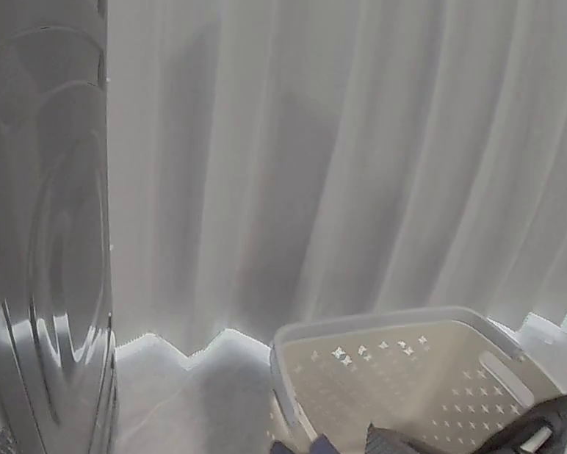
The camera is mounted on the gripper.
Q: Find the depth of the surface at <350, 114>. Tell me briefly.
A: It's 70.6 cm away.
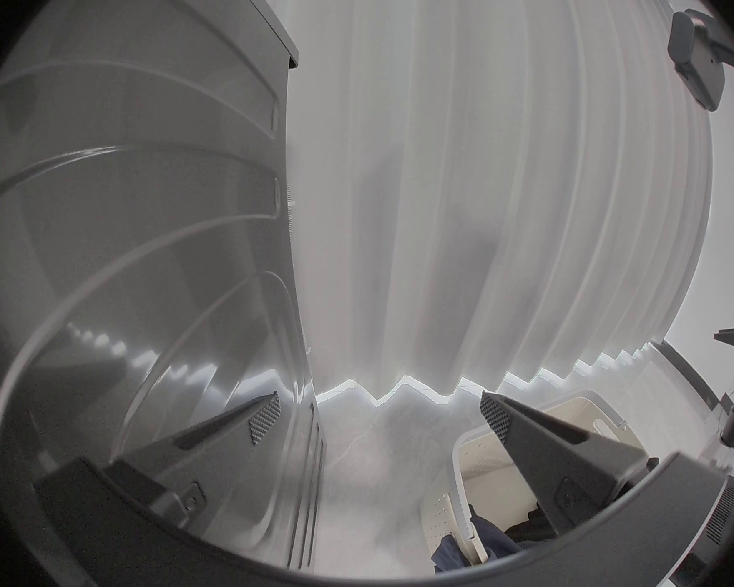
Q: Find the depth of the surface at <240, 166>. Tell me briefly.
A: It's 14.0 cm away.
